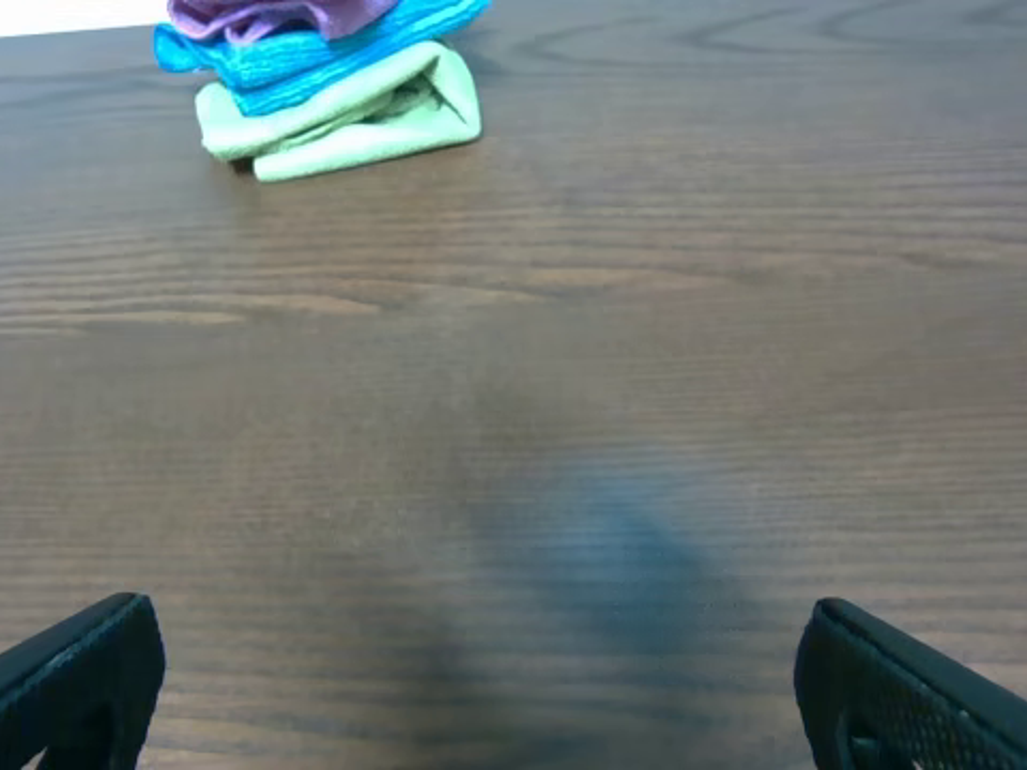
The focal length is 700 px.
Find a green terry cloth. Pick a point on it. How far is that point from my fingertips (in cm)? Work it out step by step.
Where the fingertips would meet: at (463, 632), depth ≈ 9.5 cm
Green terry cloth: at (396, 110), depth ≈ 39.1 cm
Forward = object depth − fingertip depth = 39.1 − 9.5 = 29.6 cm
Right of the fingertips ≈ -4.1 cm
Down from the fingertips ≈ -18.9 cm
Total distance = √(forward² + right² + down²) = √(29.6² + (-4.1)² + (-18.9)²) = 35.4 cm
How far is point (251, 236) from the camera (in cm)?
35.9
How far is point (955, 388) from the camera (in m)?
0.267
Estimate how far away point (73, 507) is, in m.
0.258
